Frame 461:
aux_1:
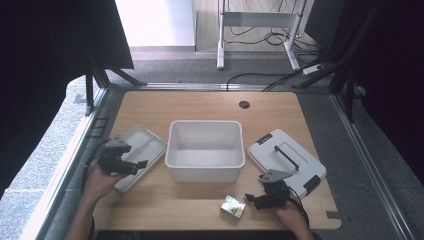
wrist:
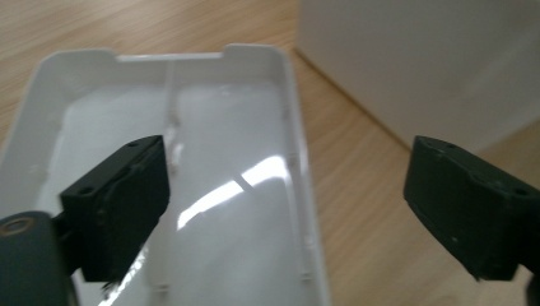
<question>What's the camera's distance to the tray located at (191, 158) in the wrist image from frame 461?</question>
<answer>roughly 19.1 cm</answer>
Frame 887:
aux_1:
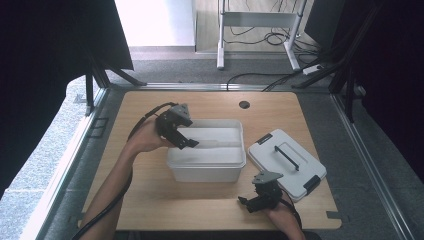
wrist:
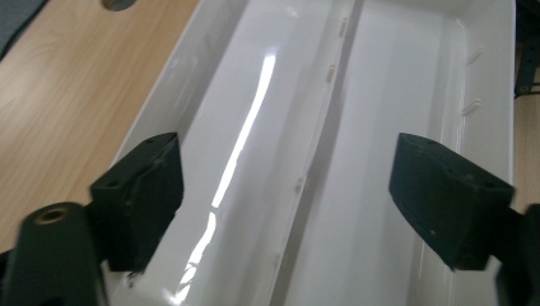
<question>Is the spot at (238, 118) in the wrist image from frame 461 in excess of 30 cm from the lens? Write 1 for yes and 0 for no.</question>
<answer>0</answer>
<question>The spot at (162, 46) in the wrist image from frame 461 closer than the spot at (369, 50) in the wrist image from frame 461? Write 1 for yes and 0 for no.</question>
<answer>0</answer>
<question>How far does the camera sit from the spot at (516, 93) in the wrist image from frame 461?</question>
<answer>roughly 12.7 cm</answer>
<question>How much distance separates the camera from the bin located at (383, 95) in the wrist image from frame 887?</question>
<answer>roughly 28.6 cm</answer>
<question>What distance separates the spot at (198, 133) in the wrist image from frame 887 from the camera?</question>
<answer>roughly 27.3 cm</answer>
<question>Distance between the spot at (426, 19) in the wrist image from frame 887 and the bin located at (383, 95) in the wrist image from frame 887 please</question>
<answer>roughly 12.1 cm</answer>
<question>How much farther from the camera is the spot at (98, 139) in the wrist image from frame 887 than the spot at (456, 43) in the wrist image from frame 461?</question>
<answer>15.0 cm</answer>
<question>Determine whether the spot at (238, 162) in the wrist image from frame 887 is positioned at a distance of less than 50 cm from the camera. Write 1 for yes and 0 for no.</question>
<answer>1</answer>
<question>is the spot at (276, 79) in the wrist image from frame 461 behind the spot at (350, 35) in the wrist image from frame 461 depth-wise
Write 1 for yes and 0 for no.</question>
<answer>1</answer>
